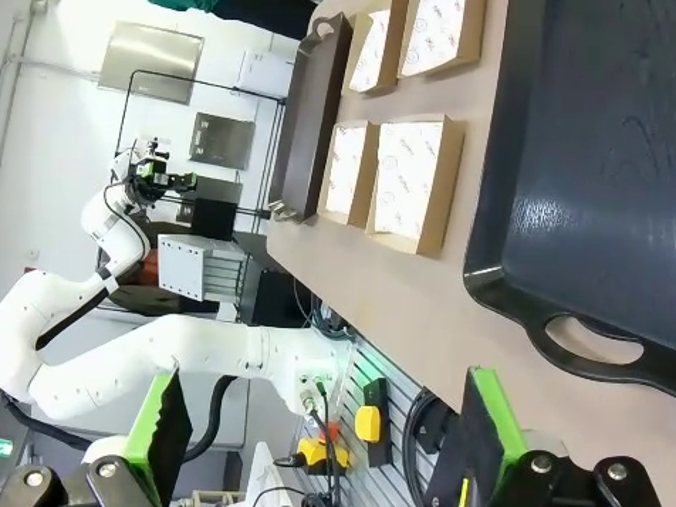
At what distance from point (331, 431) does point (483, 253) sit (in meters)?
0.67

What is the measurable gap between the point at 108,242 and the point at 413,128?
0.77 m

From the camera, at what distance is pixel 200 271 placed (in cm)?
204.8

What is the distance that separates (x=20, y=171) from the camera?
3.71 metres

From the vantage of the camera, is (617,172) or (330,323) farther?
(330,323)

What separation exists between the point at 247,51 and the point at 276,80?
35.7 cm

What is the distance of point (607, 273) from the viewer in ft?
1.03

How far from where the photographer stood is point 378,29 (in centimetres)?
69.1

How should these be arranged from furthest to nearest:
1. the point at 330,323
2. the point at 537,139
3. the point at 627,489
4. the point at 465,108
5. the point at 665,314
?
1. the point at 330,323
2. the point at 465,108
3. the point at 537,139
4. the point at 665,314
5. the point at 627,489

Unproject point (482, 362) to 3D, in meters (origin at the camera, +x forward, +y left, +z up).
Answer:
(0.431, -0.126, -0.095)

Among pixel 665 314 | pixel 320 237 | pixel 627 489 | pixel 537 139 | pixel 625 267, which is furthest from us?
pixel 320 237

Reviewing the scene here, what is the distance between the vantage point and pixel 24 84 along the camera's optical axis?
141.61 inches

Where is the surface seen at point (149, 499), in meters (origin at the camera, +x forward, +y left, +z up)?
(0.085, 0.035, -0.046)

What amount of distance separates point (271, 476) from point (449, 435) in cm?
63.0

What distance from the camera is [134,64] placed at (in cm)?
390.4

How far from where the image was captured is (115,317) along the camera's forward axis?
4.16m

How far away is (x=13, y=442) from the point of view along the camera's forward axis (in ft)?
12.44

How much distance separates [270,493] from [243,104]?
375.0 centimetres

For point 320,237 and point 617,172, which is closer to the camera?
point 617,172

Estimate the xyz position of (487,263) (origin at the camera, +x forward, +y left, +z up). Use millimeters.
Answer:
(420, -126, -9)

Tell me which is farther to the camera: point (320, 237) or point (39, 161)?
point (39, 161)

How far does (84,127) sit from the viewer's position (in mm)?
3846

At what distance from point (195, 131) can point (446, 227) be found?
4.04 metres
